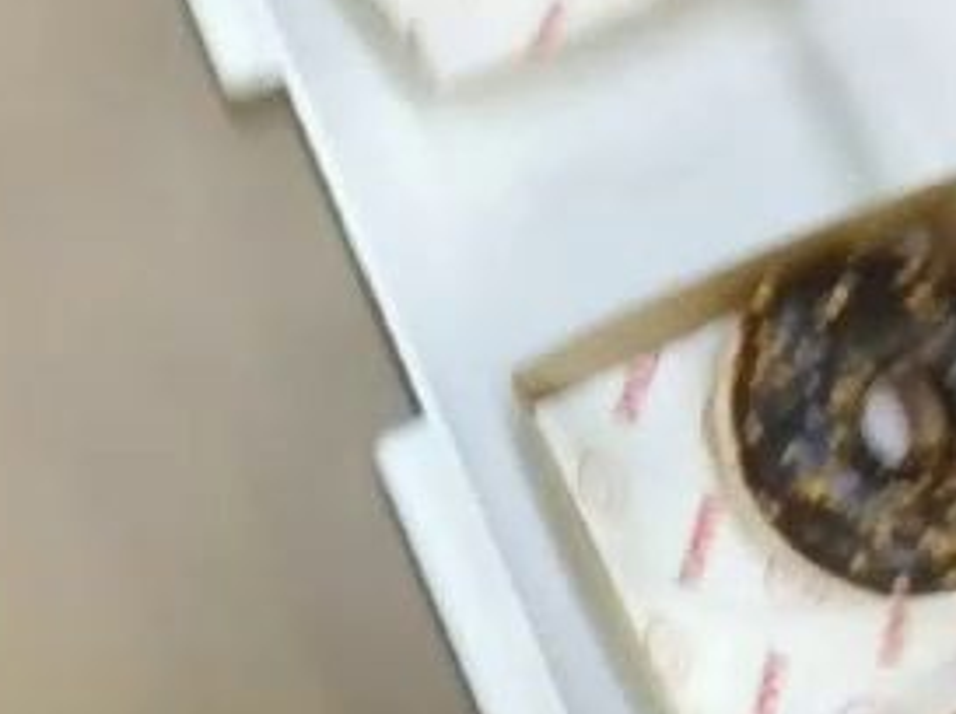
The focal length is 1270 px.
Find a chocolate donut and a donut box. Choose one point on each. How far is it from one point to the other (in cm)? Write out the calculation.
Chocolate donut: pixel (894, 432), depth ≈ 30.2 cm
Donut box: pixel (800, 684), depth ≈ 32.2 cm
Difference in the image plane ≈ 6.8 cm
Depth difference = 32.2 − 30.2 = 2.0 cm
Straight-line distance = √(difference in the image plane² + depth difference²) = √(6.8² + 2.0²) = 7.1 cm
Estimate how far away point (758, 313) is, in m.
0.306
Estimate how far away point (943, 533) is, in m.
0.298
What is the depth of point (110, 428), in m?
0.316
